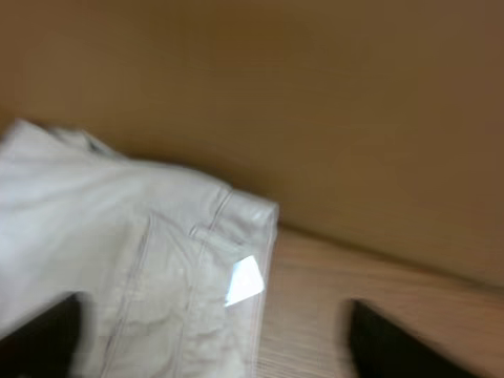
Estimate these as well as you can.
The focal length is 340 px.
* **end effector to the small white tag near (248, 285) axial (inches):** 7
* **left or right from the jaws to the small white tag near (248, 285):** right
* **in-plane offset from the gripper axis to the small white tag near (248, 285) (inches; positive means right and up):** [1, -6]
